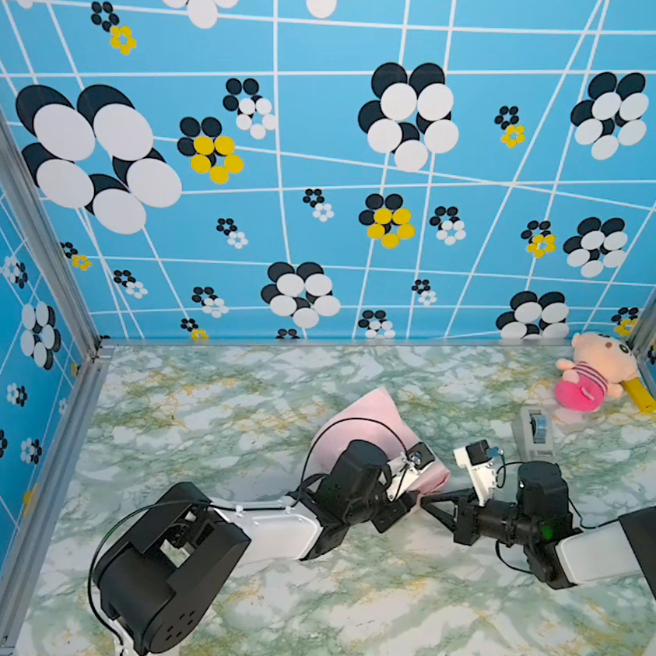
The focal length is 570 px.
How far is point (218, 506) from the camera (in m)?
0.555
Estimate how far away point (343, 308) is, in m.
1.213
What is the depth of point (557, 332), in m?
1.250
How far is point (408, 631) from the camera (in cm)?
85.5
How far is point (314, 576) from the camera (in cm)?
91.1
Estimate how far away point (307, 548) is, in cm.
67.9
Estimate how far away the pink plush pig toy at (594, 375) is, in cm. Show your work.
Edges: (572, 353), (617, 397)
True size ~ 11.6 cm
Size in pixels = sqrt((617 - 572)**2 + (397 - 353)**2) = 63 px
Distance = focal length * true size / size in pixels = 570 * 11.6 / 63 = 105.0 cm
